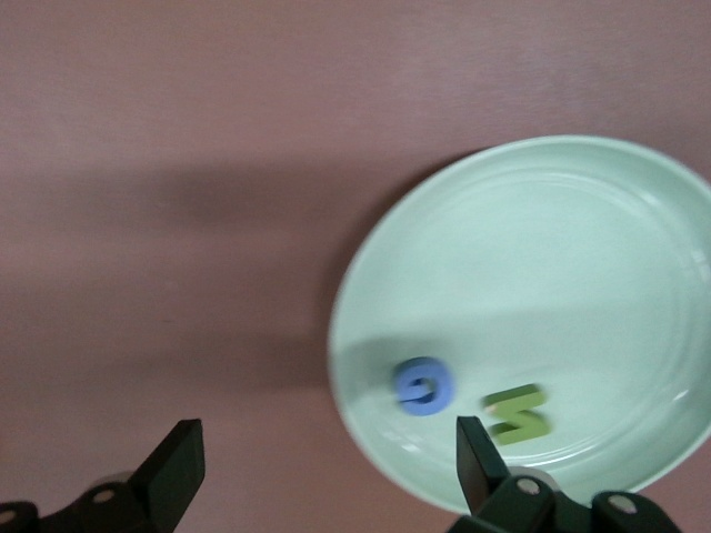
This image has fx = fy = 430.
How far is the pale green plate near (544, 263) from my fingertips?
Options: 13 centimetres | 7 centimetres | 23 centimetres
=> 13 centimetres
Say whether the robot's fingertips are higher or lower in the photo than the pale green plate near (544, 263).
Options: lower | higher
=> lower
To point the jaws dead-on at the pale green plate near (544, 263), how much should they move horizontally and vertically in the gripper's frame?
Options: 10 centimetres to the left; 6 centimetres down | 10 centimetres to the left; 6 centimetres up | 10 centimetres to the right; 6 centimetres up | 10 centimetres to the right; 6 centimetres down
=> 10 centimetres to the right; 6 centimetres up
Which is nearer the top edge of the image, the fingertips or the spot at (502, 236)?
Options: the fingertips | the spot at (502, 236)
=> the spot at (502, 236)
